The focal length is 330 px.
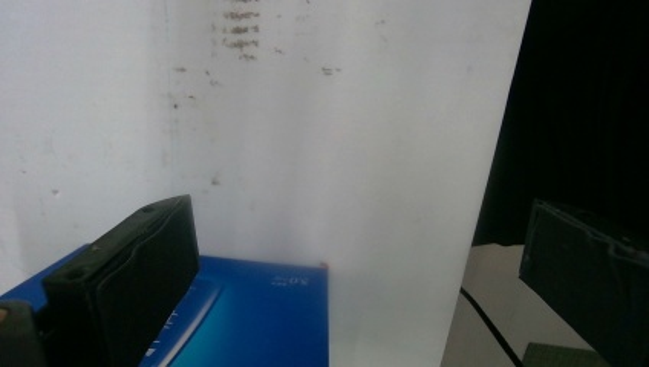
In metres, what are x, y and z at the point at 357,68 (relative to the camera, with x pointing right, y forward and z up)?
(0.029, 0.284, 0.099)

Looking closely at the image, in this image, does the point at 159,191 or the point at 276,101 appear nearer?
the point at 276,101

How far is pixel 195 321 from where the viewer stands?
0.241 m

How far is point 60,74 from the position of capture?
285 millimetres

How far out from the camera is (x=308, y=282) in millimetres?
310

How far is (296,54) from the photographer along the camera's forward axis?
0.922ft

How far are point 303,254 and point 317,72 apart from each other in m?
0.175

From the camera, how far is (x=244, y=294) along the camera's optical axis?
28.0cm

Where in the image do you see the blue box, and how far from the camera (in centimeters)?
[230, 321], 24.6 centimeters

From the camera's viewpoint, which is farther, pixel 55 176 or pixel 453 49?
pixel 55 176

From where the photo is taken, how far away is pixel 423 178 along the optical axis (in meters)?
0.312

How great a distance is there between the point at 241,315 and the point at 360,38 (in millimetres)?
244

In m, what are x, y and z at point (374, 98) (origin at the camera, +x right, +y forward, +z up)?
(0.045, 0.291, 0.074)

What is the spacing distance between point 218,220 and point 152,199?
6.6cm

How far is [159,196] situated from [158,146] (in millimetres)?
49

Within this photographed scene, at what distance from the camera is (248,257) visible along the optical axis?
1.093ft

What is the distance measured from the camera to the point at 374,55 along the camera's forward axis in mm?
282

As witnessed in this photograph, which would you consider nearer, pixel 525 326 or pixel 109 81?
pixel 109 81
